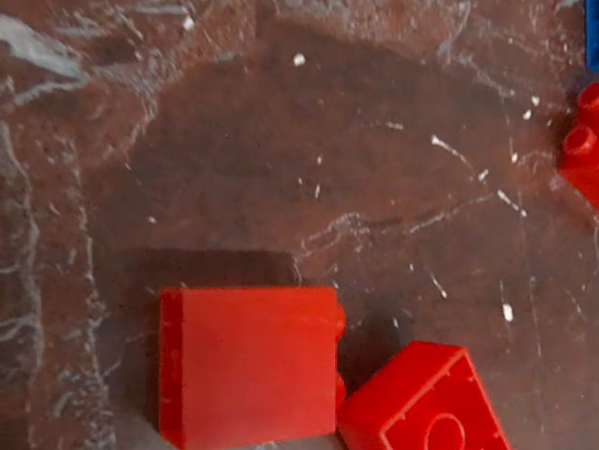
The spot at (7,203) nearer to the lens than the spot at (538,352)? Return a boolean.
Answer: true
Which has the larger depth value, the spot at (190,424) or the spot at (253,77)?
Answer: Probably the spot at (253,77).
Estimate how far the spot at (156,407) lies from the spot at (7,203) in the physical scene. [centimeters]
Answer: 5.3 cm
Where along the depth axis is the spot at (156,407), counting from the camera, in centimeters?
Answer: I'd say 13.8 cm.
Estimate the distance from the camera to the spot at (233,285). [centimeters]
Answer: Maybe 15.0 cm.
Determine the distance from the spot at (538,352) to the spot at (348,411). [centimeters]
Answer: They're about 8.1 cm apart.
